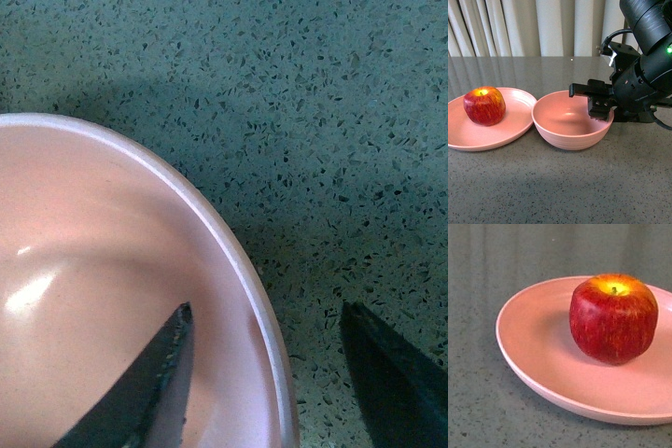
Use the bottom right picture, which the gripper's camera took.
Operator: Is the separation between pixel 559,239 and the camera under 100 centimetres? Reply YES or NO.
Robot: YES
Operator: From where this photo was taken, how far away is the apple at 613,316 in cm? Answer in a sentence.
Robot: Its depth is about 31.8 centimetres.
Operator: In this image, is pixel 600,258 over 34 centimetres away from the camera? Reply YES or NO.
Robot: YES
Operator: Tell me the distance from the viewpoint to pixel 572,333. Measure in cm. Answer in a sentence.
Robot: It's 35.2 centimetres away.
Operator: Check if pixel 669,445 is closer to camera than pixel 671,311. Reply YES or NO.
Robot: YES
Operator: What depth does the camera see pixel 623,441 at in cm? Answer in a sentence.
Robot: Pixel 623,441 sits about 29.5 centimetres away.
